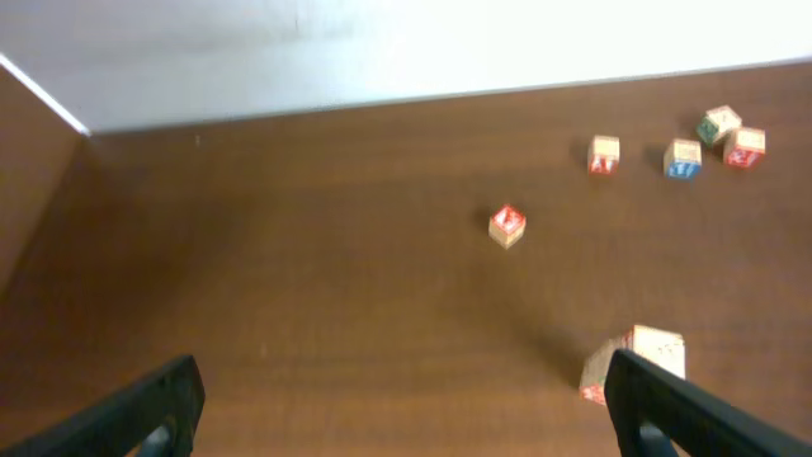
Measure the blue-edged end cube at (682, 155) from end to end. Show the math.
Physical size ≈ 4.7 cm
Endpoints: (682, 140), (682, 178)
Apparent size = 178 - 140 = 38 px
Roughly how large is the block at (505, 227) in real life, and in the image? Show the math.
Physical size ≈ 4.1 cm
Endpoints: (494, 239), (519, 214)
Apparent size = sqrt((519 - 494)^2 + (239 - 214)^2) = 35 px
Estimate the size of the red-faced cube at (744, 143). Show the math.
Physical size ≈ 4.8 cm
Endpoints: (744, 128), (744, 168)
Apparent size = 168 - 128 = 40 px
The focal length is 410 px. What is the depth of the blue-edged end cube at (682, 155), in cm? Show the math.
Distance from the camera = focal length * physical size / apparent size = 410 * 4.7 / 38 = 50.7 cm
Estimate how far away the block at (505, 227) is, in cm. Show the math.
Distance from the camera = focal length * physical size / apparent size = 410 * 4.1 / 35 = 48.0 cm
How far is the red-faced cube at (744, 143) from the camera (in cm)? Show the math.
Distance from the camera = focal length * physical size / apparent size = 410 * 4.8 / 40 = 49.2 cm
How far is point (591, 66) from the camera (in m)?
0.598
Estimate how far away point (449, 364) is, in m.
0.429
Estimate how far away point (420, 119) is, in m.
0.613
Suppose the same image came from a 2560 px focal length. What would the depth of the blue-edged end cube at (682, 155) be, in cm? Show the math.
Distance from the camera = focal length * physical size / apparent size = 2560 * 4.7 / 38 = 316.6 cm
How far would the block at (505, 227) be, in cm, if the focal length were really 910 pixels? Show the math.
Distance from the camera = focal length * physical size / apparent size = 910 * 4.1 / 35 = 106.6 cm
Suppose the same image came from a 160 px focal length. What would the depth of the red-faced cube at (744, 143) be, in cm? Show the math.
Distance from the camera = focal length * physical size / apparent size = 160 * 4.8 / 40 = 19.2 cm
